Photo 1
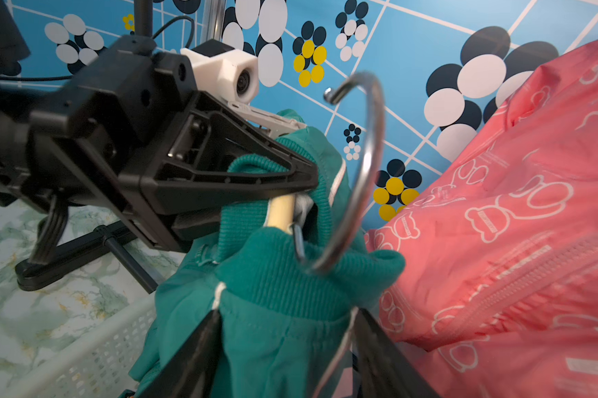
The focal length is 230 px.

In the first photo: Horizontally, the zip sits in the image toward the right.
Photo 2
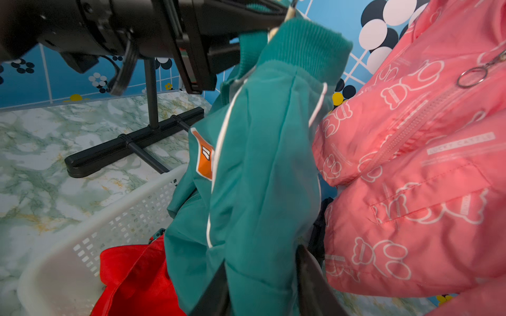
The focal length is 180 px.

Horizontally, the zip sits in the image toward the right.
